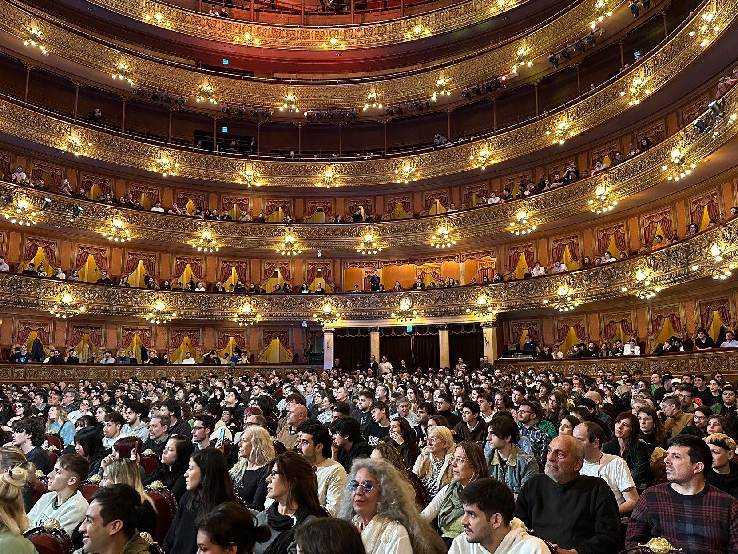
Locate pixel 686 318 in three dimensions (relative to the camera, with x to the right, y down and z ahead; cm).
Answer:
(952, 125, 1888)

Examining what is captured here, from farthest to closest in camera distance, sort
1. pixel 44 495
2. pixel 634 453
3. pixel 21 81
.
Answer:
pixel 21 81, pixel 634 453, pixel 44 495

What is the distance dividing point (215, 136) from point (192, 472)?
2484cm

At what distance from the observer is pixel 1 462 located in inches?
177

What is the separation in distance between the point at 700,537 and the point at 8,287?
21078mm

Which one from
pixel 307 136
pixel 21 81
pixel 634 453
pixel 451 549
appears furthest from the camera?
pixel 307 136

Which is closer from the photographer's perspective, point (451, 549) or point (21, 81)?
point (451, 549)

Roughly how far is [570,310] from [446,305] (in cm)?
459

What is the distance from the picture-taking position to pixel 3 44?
21.8m

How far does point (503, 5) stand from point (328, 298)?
45.1 ft

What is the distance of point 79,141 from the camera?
73.1 feet

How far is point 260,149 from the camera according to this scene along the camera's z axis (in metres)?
29.1

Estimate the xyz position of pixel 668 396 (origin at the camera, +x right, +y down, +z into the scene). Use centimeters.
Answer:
(375, 150, 789)

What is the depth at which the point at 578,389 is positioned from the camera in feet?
38.6

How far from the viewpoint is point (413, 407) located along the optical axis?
31.0ft

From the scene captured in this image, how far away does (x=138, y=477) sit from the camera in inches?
152

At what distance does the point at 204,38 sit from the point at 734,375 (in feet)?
77.6

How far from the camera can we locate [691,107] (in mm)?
18351

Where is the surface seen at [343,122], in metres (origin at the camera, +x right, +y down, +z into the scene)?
(-1.14, -6.95, 28.08)

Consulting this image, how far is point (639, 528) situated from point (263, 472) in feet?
8.98

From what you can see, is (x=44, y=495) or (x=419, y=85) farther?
(x=419, y=85)

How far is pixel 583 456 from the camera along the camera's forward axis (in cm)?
386

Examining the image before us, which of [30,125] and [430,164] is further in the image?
[430,164]
